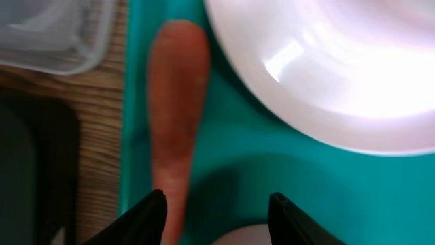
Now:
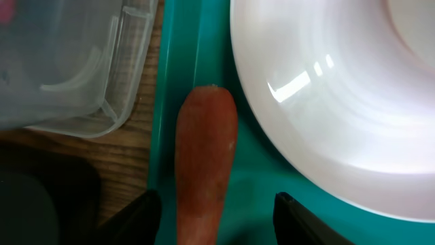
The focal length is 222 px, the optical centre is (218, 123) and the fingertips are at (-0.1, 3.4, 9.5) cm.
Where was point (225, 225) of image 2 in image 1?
[200, 163]
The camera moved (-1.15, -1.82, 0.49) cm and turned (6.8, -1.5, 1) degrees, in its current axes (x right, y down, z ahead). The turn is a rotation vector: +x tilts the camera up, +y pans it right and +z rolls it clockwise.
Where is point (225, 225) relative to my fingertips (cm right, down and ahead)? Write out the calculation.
Match in image 1: (200, 163)
Lens distortion: small
With the camera's turn undone = (200, 163) rotated by (-6.8, 1.5, -1) degrees = (206, 191)
Parallax in y = 191 - 225 = -34 px
Pixels from centre = 191 - 123 = 68 px
Depth = (focal length × move down - pixels from centre × move ahead) / parallax = (222 × (-1.82) - 68 × 0.49) / (-34) = (-404.04 - 33.32) / (-34) = -437.36 / (-34) = 12.9 cm
Right of the camera = (x - centre x) × depth / focal length = (225 - 218) × 12.9 / 222 = 0.4 cm
Down from the camera = (y - centre y) × depth / focal length = (225 - 123) × 12.9 / 222 = 5.9 cm
From the fingertips = (right, down, depth) - fingertips = (0.4, 5.9, 12.9) - (-0.1, 3.4, 9.5) = (0.5, 2.5, 3.4) cm
Between the fingers? no
